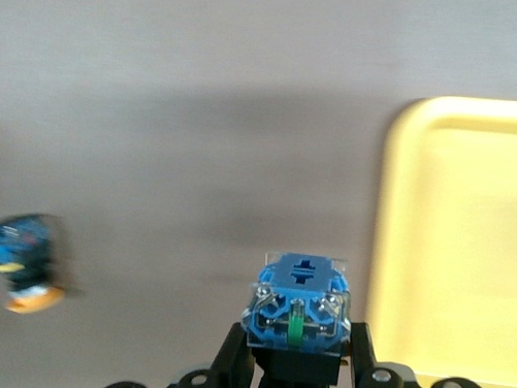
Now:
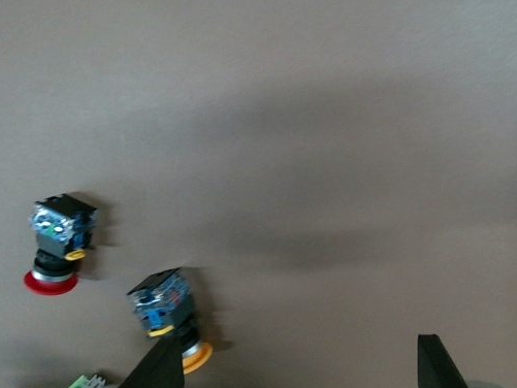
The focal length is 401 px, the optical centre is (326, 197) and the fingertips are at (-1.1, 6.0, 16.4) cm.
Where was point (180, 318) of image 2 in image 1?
[31, 259]
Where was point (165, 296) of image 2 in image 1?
[21, 237]
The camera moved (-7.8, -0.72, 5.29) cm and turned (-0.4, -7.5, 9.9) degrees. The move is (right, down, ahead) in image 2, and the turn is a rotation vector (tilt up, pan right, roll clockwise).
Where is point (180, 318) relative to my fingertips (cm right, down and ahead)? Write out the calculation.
Same point in image 1: (31, 259)
Lens distortion: small
Without the rotation = (31, 259) rotated by (0.4, 7.5, -9.9) degrees = (118, 293)
Parallax in x = 118 - 180 = -62 px
Pixels from centre = 118 - 326 = -208 px
Depth = (focal length · move right - pixels from centre · move ahead) / parallax = (401 · (-7.8) - (-208) · 5.29) / (-62) = (-3127.8 - (-1100.32)) / (-62) = -2027.48 / (-62) = 32.7 cm
Right of the camera = (x - centre x) · depth / focal length = (180 - 326) · 32.7 / 401 = -11.9 cm
Down from the camera = (y - centre y) · depth / focal length = (318 - 197) · 32.7 / 401 = 9.9 cm
From the fingertips = (right, down, depth) - fingertips = (-11.9, 9.9, 32.7) - (-1.1, 6.0, 16.4) = (-10.8, 3.9, 16.3) cm
Between the fingers? no
